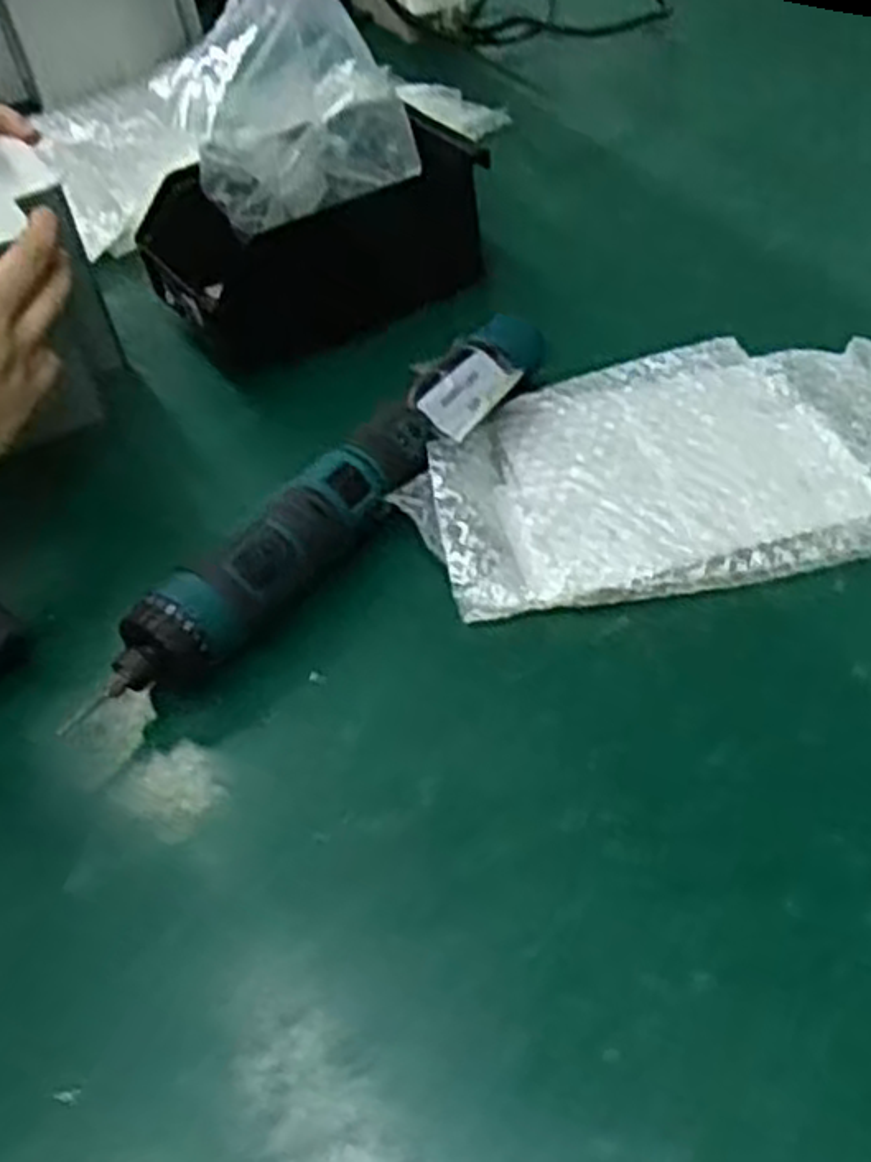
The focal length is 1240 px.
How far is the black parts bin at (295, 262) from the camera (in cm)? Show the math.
Edge pixels: (137, 253), (490, 160)
Real size parallel to the image plane ≈ 20.2 cm
Apparent size = √((490 − 137)² + (253 − 160)²) = 365 px
Depth = focal length × real size / apparent size = 1240 × 20.2 / 365 = 68.6 cm
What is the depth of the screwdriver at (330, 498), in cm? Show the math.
Edge pixels: (60, 732), (541, 336)
Real size parallel to the image plane ≈ 27.3 cm
Apparent size = √((541 − 60)² + (732 − 336)²) = 623 px
Depth = focal length × real size / apparent size = 1240 × 27.3 / 623 = 54.3 cm
